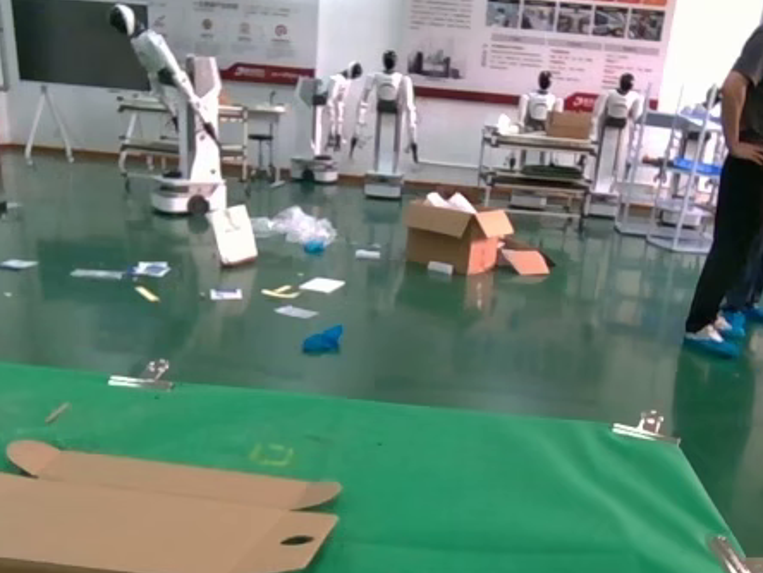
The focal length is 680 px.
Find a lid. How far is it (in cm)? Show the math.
Position in the image: (42, 460)
Opposite edges: (8, 455), (330, 500)
Size in the image = sqrt((330 - 8)^2 + (500 - 455)^2) = 325 px
Physical size ≈ 29.7 cm
Depth = focal length * physical size / size in the image = 680 * 29.7 / 325 = 62.1 cm
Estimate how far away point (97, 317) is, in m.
3.094
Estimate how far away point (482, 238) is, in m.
4.323
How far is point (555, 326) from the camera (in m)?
3.622
